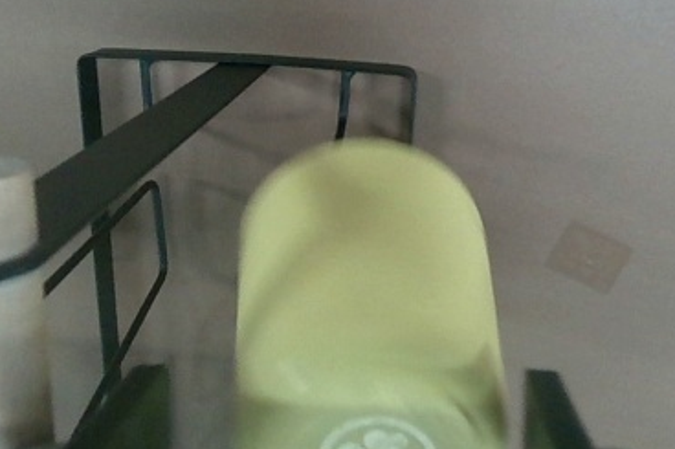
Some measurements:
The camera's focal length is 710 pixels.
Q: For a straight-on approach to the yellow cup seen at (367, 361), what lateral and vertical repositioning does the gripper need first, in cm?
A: 0.4 centimetres right; 1.5 centimetres up.
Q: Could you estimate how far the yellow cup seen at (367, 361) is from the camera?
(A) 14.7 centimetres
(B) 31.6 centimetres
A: (A)
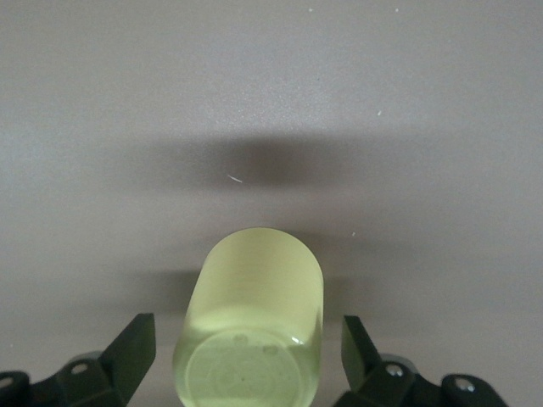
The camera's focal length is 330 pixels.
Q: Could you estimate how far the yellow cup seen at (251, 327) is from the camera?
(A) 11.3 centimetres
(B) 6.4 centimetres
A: (A)
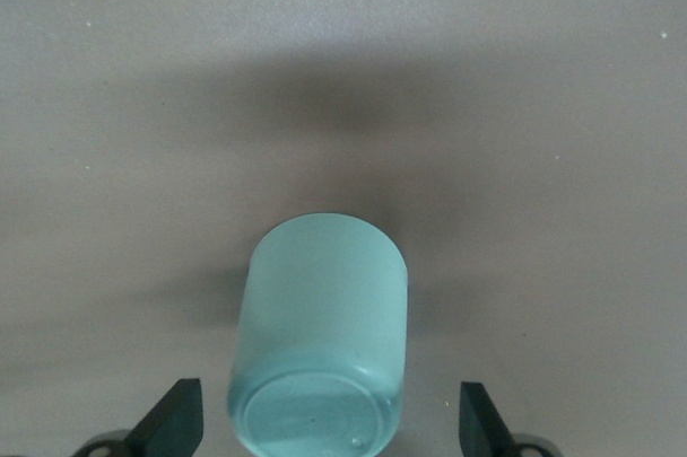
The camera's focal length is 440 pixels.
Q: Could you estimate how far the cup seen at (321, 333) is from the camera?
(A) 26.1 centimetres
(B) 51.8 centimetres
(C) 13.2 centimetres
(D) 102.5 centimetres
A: (C)
